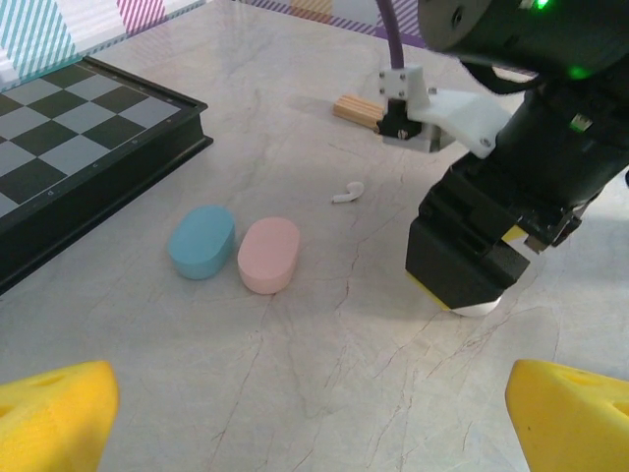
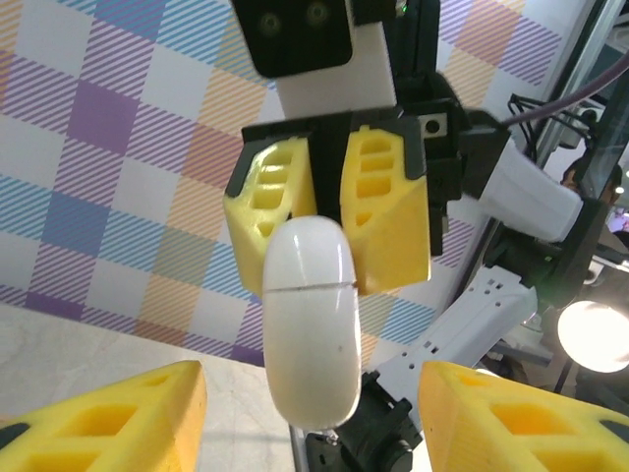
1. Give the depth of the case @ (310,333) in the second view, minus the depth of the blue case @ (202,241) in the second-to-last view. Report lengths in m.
-0.200 meters.
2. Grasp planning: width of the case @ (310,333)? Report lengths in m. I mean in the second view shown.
0.022 meters.
